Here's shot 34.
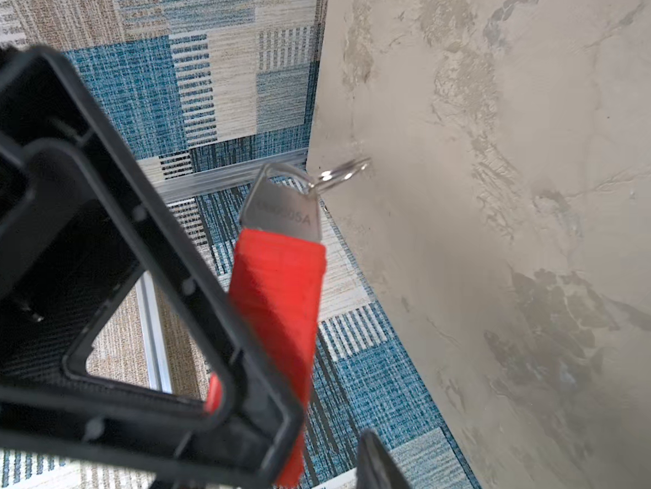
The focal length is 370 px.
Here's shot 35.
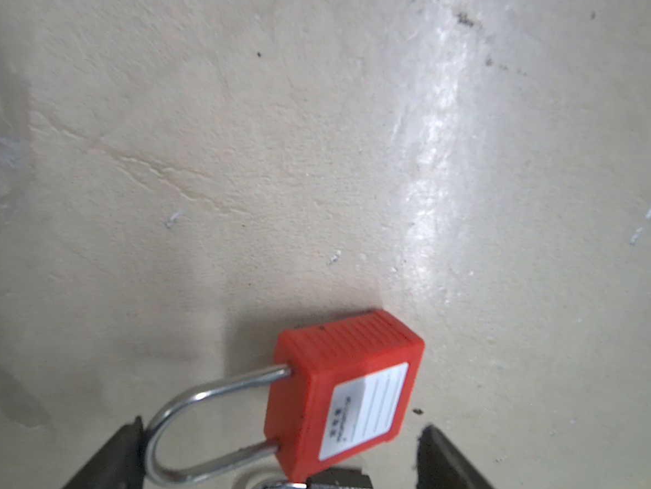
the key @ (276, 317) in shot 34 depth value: 3.1 inches
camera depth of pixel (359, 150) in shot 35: 4.6 inches
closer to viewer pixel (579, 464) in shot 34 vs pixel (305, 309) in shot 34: pixel (305, 309) in shot 34
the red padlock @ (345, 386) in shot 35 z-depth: 4.5 inches
